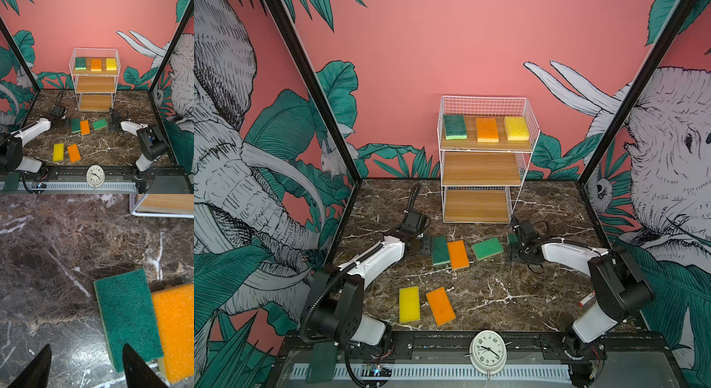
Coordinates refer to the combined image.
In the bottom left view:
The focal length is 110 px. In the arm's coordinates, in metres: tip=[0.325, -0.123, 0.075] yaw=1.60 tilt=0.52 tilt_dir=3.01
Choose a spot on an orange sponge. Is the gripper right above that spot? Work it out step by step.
Orange sponge: pixel (182, 331)
Where the gripper would land: (81, 327)
Gap right in the picture ≈ 0.140 m
Gap up in the picture ≈ -0.004 m
Picture right, in the arm's axes = (cos(yaw), sin(yaw)) = (cos(1.60), sin(1.60)) = (-0.029, 1.000)
Picture up, in the arm's axes = (-sin(yaw), cos(yaw)) = (-1.000, -0.029)
Move = gap right × picture right + gap up × picture up = 0.140 × (-0.029, 1.000) + (-0.004) × (-1.000, -0.029) = (0.000, 0.140) m
Target = tip + move = (0.325, -0.123) + (0.000, 0.140) = (0.325, 0.017) m
Length of the move = √(0.000² + 0.140²) = 0.140 m
Lined up (within 0.02 m)? 0.140 ≥ 0.02, so no
